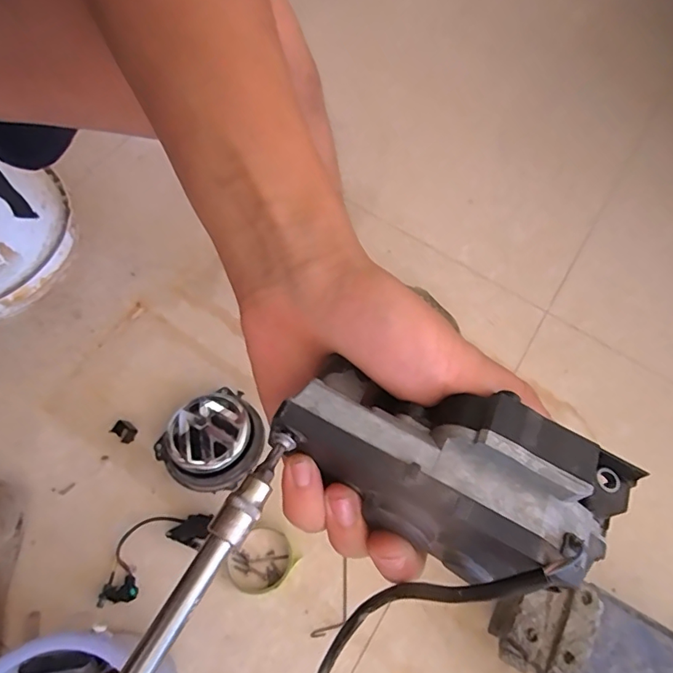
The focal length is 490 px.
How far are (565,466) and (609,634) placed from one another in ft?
1.759

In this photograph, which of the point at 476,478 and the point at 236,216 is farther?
the point at 236,216

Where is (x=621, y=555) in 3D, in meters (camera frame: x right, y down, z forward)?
(0.378, 0.291, 0.648)

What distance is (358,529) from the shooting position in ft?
0.579

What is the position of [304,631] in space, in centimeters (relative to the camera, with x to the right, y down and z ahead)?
(-4.0, 36.8, 60.9)

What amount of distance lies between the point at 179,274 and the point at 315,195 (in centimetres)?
65.1

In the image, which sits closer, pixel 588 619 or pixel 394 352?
pixel 394 352

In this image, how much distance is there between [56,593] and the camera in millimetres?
617

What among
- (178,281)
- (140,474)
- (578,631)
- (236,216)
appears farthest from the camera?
(178,281)

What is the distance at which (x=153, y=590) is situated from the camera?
2.035 ft

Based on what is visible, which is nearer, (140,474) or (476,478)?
(476,478)

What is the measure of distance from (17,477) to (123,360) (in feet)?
0.675

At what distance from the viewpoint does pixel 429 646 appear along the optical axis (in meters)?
0.611

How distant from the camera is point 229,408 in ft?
2.155

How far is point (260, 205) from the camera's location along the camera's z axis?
195mm

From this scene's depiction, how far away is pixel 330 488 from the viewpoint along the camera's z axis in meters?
0.175

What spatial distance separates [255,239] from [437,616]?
60.4 centimetres

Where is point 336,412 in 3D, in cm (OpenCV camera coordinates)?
(0.0, 2.6, 16.4)

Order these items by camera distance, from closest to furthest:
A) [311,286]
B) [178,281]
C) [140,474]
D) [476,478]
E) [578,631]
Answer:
[476,478]
[311,286]
[578,631]
[140,474]
[178,281]

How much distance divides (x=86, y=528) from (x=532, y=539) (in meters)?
0.659

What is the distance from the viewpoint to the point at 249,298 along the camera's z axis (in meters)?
0.198

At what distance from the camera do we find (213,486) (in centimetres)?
63.5

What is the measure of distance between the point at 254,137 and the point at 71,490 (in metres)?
0.641
